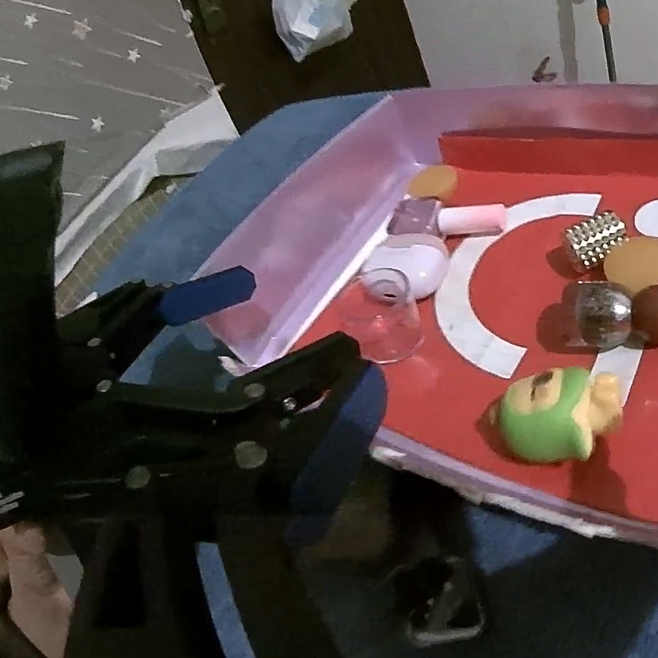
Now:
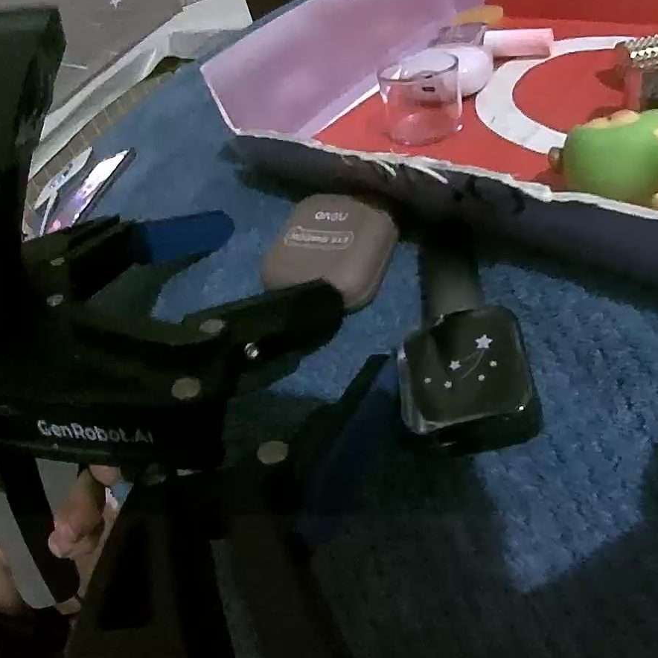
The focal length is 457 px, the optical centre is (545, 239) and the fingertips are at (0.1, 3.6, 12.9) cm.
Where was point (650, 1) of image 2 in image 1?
[601, 149]
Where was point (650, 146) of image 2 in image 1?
[567, 433]
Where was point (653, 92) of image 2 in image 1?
[591, 311]
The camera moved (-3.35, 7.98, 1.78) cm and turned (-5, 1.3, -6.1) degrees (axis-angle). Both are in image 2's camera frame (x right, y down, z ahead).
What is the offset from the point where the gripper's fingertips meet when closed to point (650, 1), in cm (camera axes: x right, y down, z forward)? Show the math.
Same point in image 1: (601, 149)
Lens distortion: too large to triangulate
Estimated depth ≈ 27.1 cm
Right of the camera ≈ 7.0 cm
Down from the camera ≈ -16.0 cm
Offset = (right, down, depth) − fingertips = (7.0, -16.0, 27.1) − (0.1, 3.6, 12.9) = (6.9, -19.6, 14.2) cm
Would the fingertips close on that exact spot? no
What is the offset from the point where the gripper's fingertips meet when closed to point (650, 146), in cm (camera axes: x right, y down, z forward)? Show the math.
Same point in image 1: (567, 433)
Lens distortion: small
With the camera's turn undone = (567, 433) rotated by (5, -1.3, 6.1) degrees = (538, 388)
Disparity in y = 388 − 146 = 242 px
Pixels from centre = 388 − 239 = 149 px
Depth = (focal length × move down − pixels from centre × move ahead) / disparity = (457 × 7.98 − 149 × 1.78) / 242 = (3646.86 − 265.22) / 242 = 3381.64 / 242 = 14.0 cm
Right of the camera ≈ 3.3 cm
Down from the camera ≈ -3.0 cm
Offset = (right, down, depth) − fingertips = (3.3, -3.0, 14.0) − (0.1, 3.6, 12.9) = (3.2, -6.6, 1.1) cm
Would the fingertips close on that exact spot? no
